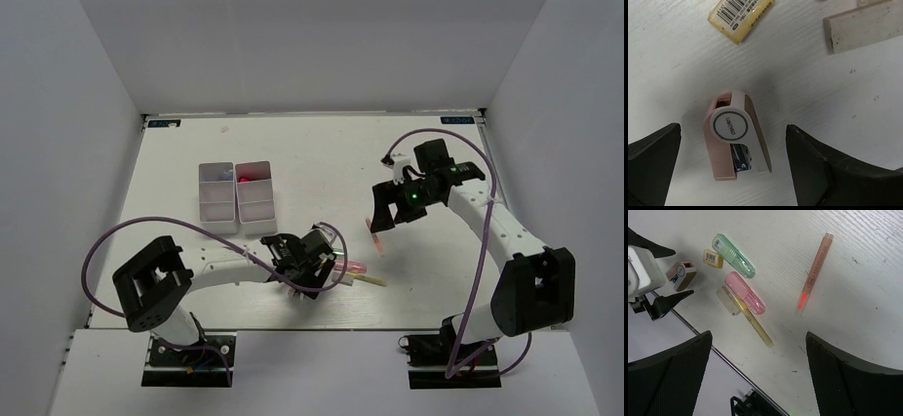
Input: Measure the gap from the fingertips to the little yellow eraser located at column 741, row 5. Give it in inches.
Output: 3.1 inches.
